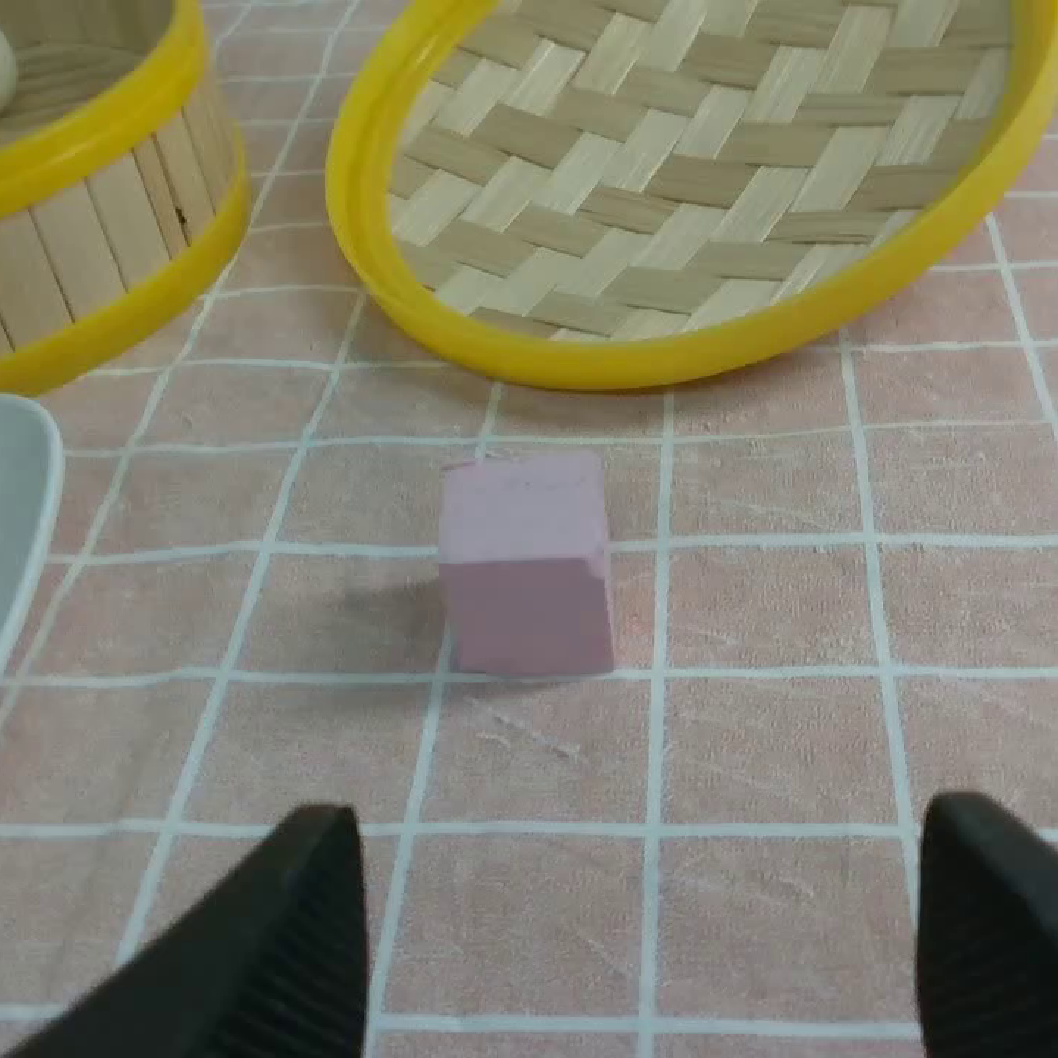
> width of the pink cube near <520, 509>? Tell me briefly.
My estimate is 3.3cm.
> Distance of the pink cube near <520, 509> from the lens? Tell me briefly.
Roughly 27.4cm.
